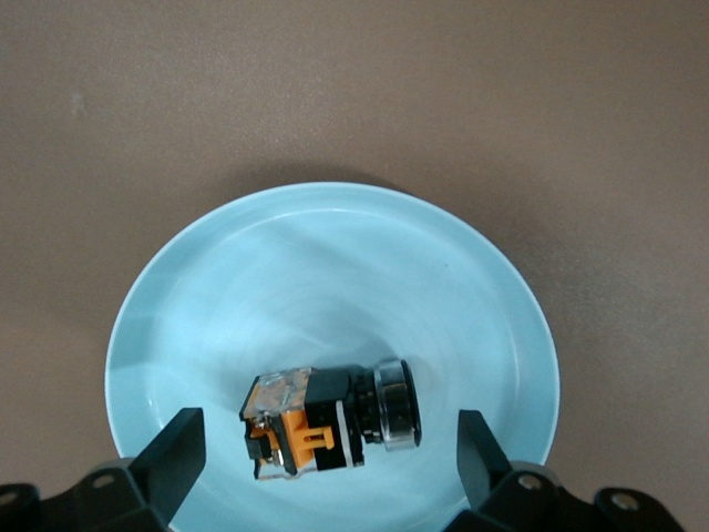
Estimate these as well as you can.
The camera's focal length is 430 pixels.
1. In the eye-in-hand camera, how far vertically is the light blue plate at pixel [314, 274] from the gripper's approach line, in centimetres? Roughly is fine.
Up by 6 centimeters
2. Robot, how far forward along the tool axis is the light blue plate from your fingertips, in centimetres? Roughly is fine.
2 centimeters
